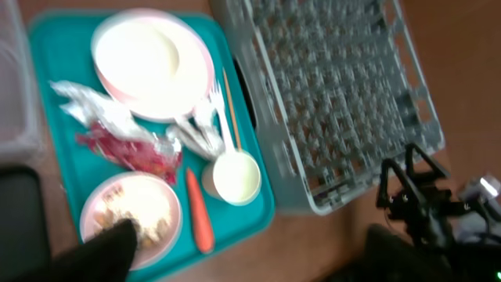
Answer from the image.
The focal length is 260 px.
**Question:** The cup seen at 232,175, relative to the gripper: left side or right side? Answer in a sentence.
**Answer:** The cup seen at 232,175 is positioned to the gripper's left.

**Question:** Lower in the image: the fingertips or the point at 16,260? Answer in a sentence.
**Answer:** The point at 16,260 is lower in the image.

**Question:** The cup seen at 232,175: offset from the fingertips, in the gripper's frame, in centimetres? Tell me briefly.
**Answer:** You'd move 2.8 cm left, 13.8 cm down and 24.6 cm forward.

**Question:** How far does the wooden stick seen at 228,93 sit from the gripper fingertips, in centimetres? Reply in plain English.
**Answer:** Distance from the fingertips to the wooden stick seen at 228,93: 40.7 cm.

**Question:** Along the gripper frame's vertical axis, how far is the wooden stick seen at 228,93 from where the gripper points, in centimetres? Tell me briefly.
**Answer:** You'd move 5.7 cm down.

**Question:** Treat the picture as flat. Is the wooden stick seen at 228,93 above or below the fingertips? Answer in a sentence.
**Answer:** The wooden stick seen at 228,93 appears above the fingertips in the picture.

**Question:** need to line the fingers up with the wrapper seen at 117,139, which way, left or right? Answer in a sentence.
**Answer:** Relative to the gripper, the wrapper seen at 117,139 is on the left.

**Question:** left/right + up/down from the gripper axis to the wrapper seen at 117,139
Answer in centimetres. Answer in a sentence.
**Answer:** It's 18.7 cm left and 8.1 cm down in the gripper's frame.

